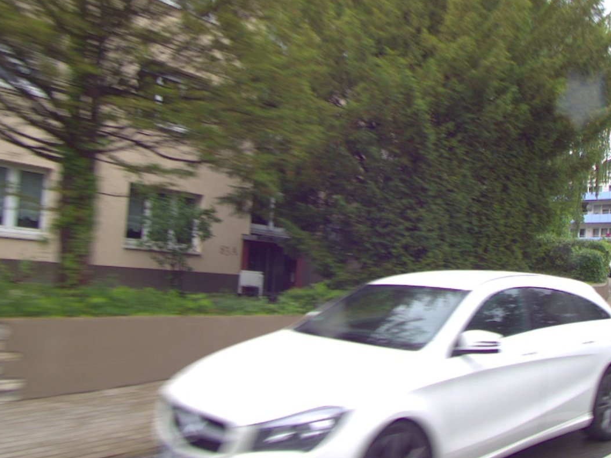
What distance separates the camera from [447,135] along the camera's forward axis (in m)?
8.97

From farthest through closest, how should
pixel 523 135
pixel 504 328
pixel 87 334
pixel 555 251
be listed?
pixel 555 251, pixel 523 135, pixel 87 334, pixel 504 328

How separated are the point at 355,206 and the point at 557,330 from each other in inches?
186

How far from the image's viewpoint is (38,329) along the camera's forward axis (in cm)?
541

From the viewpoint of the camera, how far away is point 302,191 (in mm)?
9976

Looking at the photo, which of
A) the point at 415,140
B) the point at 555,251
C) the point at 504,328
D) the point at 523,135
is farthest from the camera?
the point at 555,251

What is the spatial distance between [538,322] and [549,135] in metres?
6.66

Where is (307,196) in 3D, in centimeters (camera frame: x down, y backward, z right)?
(-54, -1013, 6)

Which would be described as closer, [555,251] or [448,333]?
[448,333]

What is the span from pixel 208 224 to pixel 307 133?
6.28m

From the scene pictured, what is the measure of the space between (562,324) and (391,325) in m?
1.54

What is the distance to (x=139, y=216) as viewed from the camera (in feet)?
41.7

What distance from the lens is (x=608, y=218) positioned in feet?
222

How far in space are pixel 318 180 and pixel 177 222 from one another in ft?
14.0

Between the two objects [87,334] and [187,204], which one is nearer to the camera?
[87,334]

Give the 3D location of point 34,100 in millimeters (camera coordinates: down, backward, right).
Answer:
(-1177, -5749, -2573)

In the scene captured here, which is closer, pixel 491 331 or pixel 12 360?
pixel 491 331

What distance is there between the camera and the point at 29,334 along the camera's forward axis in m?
5.36

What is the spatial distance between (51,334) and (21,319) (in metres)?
0.29

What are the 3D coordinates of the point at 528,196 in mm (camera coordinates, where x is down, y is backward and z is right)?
(-593, -10576, 4186)

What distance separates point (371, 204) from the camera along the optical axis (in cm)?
891

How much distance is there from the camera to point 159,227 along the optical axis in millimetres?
11803

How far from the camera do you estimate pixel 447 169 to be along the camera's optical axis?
882 cm
